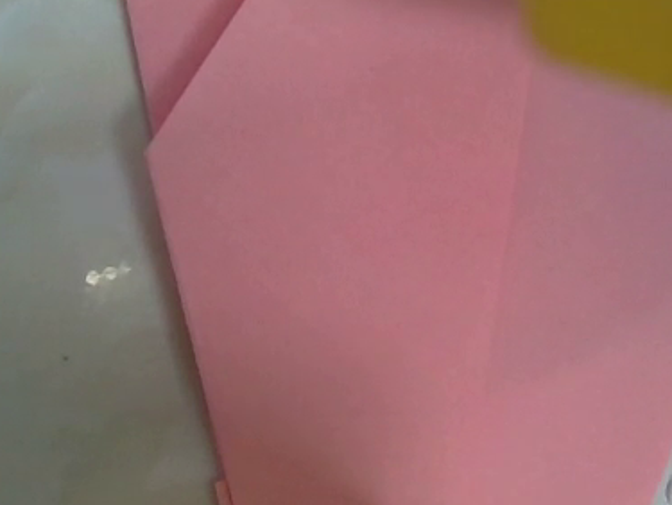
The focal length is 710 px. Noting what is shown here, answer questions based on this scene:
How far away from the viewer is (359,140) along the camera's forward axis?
0.094 metres

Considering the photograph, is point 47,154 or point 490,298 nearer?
point 47,154

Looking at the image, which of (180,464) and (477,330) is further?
(477,330)

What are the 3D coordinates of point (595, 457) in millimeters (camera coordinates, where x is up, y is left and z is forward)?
(-34, -43, 112)

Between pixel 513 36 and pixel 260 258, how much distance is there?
55 millimetres

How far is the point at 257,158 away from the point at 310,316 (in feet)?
0.067

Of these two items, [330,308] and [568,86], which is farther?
[568,86]

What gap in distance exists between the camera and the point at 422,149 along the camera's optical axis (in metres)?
0.099

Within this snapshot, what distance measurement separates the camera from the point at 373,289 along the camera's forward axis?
9.4 cm

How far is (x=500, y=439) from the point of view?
0.102 m

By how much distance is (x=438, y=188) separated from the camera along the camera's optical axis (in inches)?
3.94

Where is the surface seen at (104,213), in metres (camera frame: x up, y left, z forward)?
(0.004, 0.025, 0.079)

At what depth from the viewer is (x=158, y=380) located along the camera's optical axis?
0.080m

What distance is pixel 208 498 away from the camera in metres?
0.082

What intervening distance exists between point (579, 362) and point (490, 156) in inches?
1.44

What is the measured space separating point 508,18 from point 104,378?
78 mm

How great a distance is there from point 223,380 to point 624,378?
71 millimetres

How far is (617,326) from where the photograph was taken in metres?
0.116

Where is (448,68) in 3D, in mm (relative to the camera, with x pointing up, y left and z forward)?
(26, -16, 103)

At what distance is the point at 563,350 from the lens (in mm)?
109

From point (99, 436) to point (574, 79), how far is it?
8.9 cm
